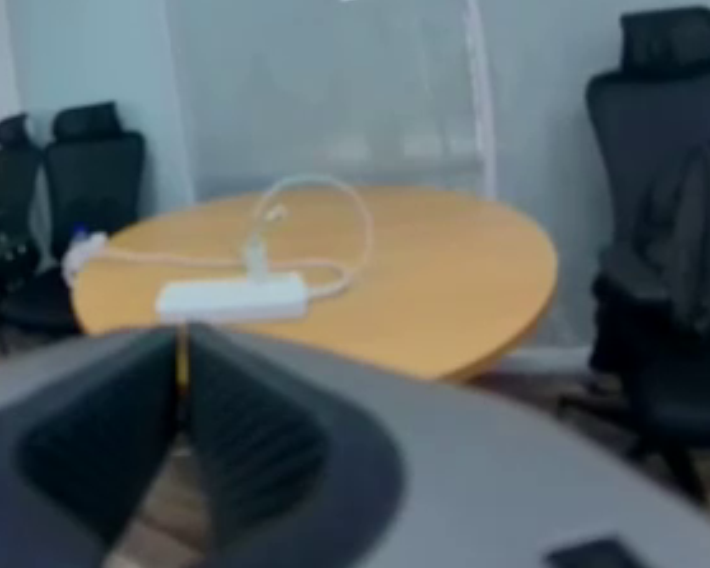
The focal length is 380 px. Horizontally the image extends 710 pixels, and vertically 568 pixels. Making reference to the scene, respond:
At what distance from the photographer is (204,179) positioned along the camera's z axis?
1.389 metres

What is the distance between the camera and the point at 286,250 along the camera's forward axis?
0.795 metres

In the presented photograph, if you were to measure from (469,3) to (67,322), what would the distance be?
1.586 m

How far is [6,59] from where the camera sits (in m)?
1.203

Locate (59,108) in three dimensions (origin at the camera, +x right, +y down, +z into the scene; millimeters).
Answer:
(-1381, -785, 1326)

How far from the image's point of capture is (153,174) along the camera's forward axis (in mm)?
1417

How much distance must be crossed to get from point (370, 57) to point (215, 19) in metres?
0.582

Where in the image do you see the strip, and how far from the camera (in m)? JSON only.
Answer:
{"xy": [232, 294], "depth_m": 0.575}

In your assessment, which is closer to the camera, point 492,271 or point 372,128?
point 492,271

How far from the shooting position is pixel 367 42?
43.05 inches

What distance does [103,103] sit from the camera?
4.001ft

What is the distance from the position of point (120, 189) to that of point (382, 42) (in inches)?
44.93

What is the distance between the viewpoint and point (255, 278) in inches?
23.45

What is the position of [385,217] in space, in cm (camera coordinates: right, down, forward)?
(7.6, -15.4, 97.0)

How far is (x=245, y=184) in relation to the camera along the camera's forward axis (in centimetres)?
137.3

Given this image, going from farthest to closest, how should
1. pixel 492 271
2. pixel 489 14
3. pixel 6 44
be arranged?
1. pixel 6 44
2. pixel 489 14
3. pixel 492 271

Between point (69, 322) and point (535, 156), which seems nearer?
point (69, 322)

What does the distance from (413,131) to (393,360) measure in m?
0.913
